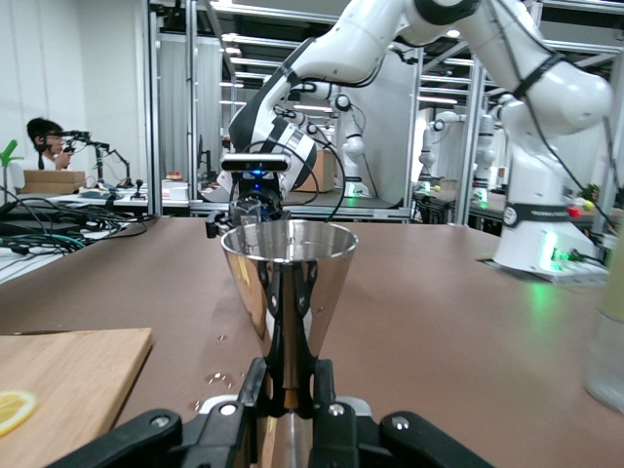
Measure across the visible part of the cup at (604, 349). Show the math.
Real span ≈ 8.3 cm
Opposite edges: (604, 314), (604, 404)
Apparent span = 404 − 314 = 90 px
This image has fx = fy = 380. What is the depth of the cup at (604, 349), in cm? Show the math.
Depth = focal length × real span / apparent span = 380 × 8.3 / 90 = 35.0 cm
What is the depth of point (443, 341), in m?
0.476
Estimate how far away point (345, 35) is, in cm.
66.4
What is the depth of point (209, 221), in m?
0.525
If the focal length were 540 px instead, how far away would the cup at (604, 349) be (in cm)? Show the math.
Depth = focal length × real span / apparent span = 540 × 8.3 / 90 = 49.8 cm
